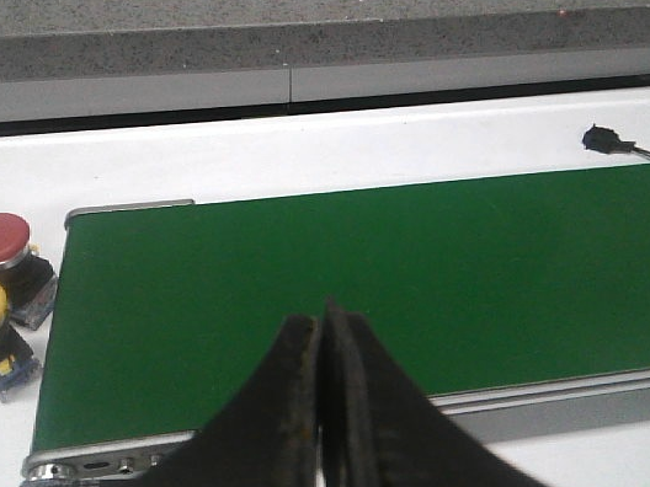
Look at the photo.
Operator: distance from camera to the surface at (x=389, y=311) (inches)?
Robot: 13.4 in
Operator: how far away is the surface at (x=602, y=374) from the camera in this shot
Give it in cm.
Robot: 32.1 cm
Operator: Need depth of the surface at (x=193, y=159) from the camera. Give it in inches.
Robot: 20.2 in
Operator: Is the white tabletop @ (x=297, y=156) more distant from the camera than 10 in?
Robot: Yes
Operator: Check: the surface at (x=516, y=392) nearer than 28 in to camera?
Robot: Yes
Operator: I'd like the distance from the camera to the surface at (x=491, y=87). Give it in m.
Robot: 0.581 m
